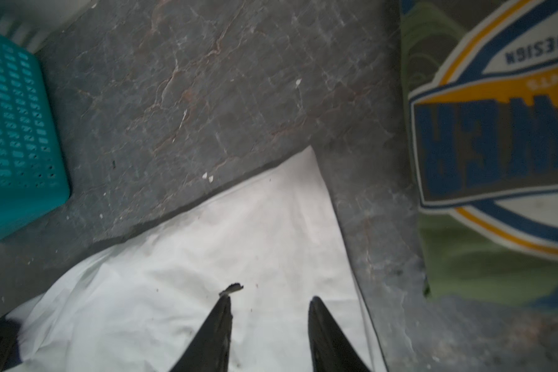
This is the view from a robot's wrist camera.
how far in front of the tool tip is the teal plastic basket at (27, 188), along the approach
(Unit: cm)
14.1
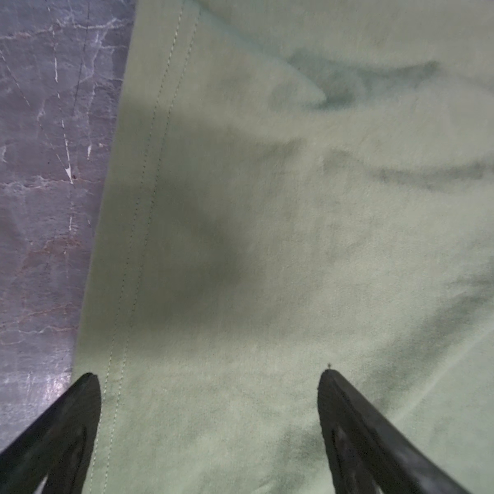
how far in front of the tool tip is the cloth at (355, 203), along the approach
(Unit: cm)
6.5
